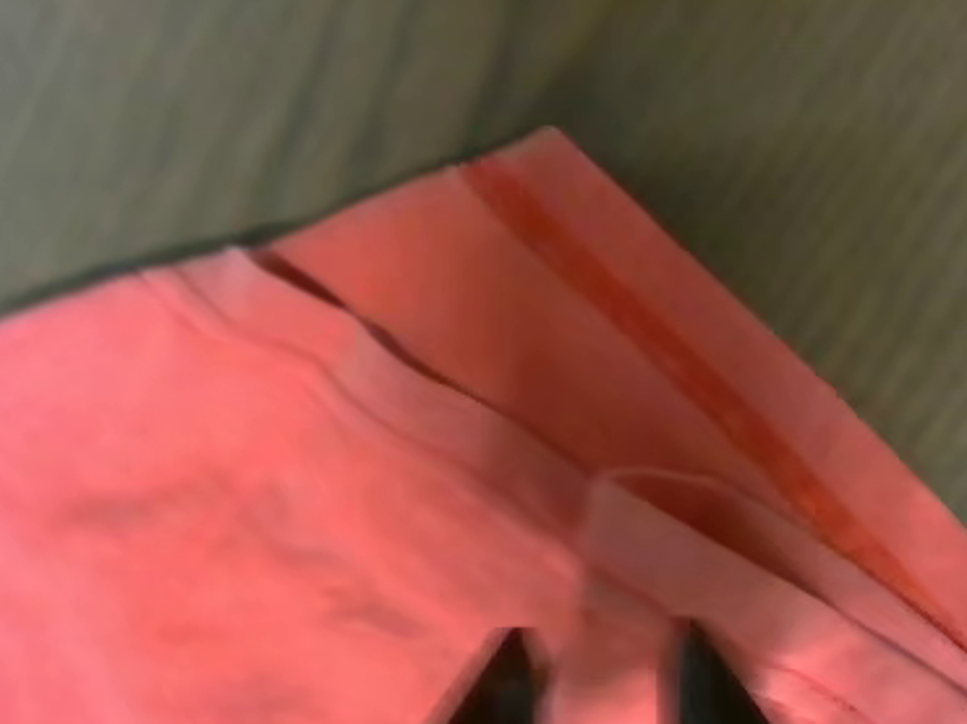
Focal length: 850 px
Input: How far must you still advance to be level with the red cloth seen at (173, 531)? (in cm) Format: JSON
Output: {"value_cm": 8.3}
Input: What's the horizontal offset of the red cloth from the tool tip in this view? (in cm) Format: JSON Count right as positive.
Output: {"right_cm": -9.4}
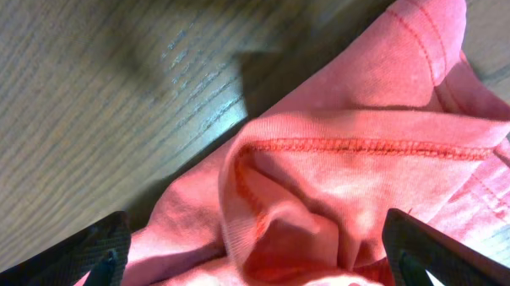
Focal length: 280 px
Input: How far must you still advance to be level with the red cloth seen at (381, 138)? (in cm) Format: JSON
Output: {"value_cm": 3.5}
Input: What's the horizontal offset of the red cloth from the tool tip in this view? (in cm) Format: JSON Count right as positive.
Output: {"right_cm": 5.5}
